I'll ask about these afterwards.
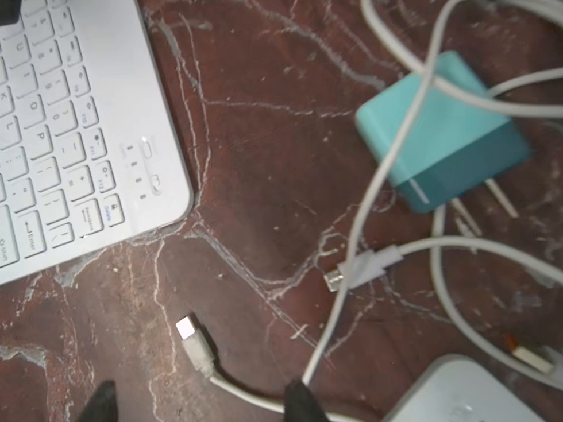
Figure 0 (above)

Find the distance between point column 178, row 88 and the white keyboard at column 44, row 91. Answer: 2.9 inches
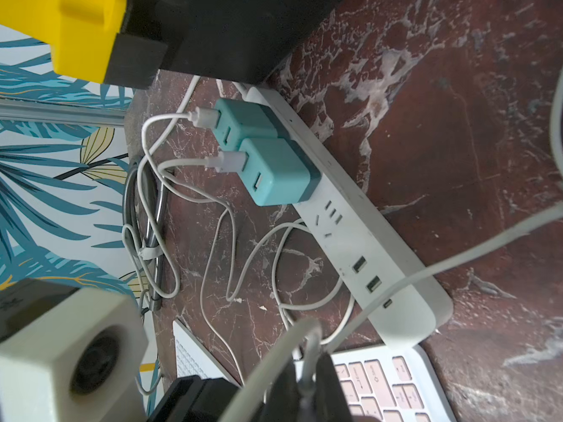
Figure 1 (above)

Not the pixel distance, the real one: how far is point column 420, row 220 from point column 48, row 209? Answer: 30.3 inches
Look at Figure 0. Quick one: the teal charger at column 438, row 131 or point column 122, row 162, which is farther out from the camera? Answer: Point column 122, row 162
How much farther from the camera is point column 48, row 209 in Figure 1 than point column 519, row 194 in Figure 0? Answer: 19.0 inches
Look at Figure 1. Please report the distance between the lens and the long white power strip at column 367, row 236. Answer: 6.9 inches
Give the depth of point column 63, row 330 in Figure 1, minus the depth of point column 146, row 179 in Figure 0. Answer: -3.4 inches
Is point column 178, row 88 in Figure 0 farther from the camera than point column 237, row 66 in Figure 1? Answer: No
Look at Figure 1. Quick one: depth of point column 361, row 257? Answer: 7.1 inches
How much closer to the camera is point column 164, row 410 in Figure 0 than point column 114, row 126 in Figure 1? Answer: 23.1 inches
